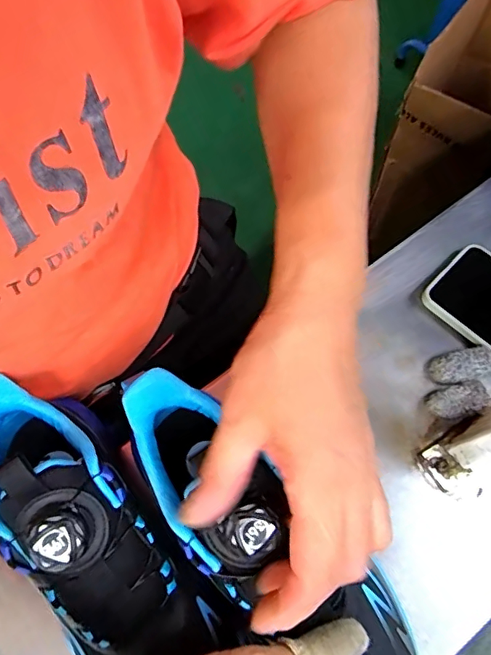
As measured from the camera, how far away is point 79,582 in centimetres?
24.9

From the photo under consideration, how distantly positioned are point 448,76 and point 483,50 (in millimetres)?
91

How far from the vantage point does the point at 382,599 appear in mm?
282

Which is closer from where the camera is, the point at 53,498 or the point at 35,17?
the point at 35,17

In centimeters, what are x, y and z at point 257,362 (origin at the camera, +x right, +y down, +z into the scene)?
(0.5, 1.5, 20.5)

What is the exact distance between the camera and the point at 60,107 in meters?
0.173

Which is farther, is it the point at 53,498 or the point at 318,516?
the point at 53,498

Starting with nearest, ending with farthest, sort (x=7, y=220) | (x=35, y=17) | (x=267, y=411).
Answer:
(x=35, y=17)
(x=7, y=220)
(x=267, y=411)

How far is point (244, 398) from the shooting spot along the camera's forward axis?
0.207 m

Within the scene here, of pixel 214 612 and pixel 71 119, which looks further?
pixel 214 612

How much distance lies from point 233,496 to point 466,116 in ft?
2.632

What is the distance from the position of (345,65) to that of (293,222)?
0.283 feet

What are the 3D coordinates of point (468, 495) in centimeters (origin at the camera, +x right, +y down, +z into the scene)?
(15.7, 11.8, 34.7)

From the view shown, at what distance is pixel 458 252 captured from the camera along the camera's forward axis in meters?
0.423

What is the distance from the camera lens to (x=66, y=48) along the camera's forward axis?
166 mm

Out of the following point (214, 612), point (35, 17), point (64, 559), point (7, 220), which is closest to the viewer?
point (35, 17)

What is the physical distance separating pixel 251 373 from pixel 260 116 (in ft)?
0.510

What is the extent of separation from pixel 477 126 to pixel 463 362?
58.0 centimetres

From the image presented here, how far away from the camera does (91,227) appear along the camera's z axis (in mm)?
213

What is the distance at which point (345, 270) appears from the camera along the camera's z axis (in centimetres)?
22.1

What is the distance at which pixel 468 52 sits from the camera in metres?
1.066

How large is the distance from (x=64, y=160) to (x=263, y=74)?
0.444ft

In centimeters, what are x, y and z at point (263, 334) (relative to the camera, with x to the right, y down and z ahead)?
(0.8, 0.3, 21.0)
